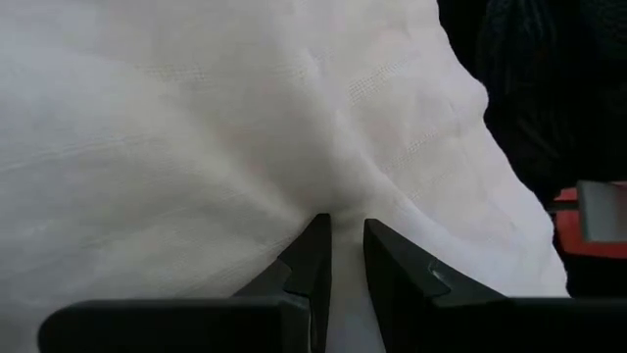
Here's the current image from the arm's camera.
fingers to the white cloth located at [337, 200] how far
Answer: 1.2 centimetres.
